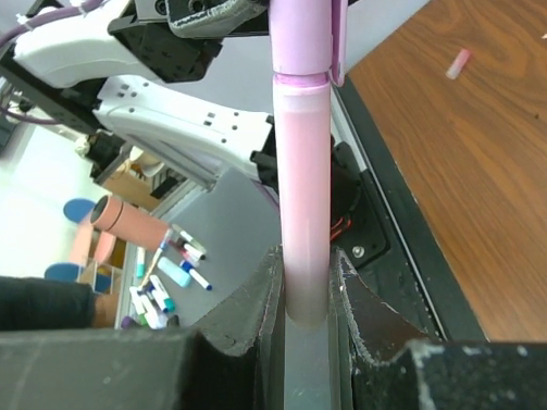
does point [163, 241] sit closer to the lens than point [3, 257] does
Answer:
yes
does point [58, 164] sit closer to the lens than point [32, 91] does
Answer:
no
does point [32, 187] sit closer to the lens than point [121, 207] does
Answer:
no
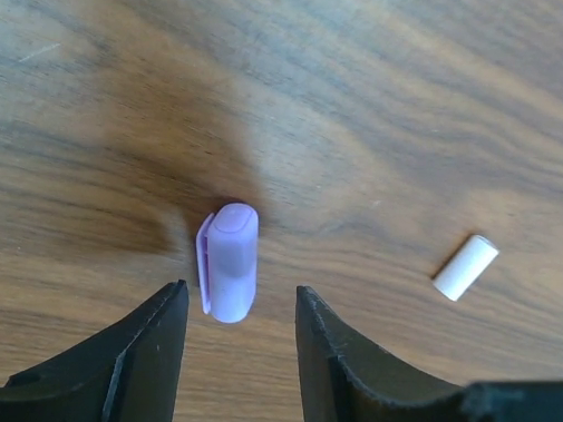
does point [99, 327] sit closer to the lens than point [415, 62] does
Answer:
no
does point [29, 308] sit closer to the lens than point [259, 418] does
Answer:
yes
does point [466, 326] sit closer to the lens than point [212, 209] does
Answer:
no
